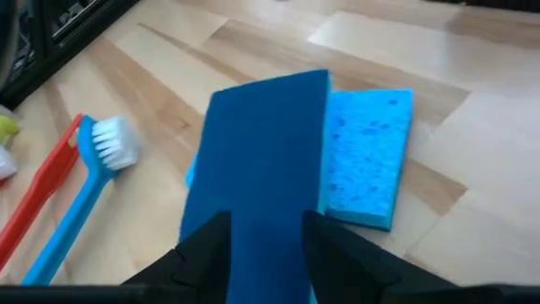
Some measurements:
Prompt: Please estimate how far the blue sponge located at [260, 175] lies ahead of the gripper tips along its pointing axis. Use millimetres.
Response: 25 mm

